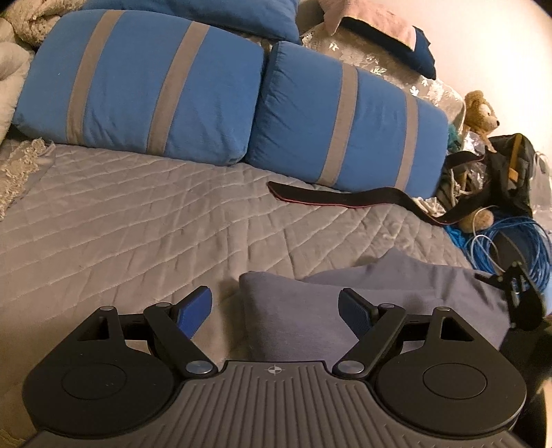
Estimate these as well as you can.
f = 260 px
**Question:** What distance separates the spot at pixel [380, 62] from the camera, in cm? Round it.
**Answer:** 60 cm

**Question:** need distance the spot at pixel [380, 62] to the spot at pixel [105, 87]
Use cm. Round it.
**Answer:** 72 cm

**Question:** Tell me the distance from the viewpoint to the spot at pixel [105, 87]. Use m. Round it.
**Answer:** 0.37 m

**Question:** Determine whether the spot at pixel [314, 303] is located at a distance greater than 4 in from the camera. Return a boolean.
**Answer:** true

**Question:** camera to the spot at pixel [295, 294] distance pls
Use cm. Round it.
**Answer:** 25 cm

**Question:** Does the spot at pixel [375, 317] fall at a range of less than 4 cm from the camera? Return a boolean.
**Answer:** false

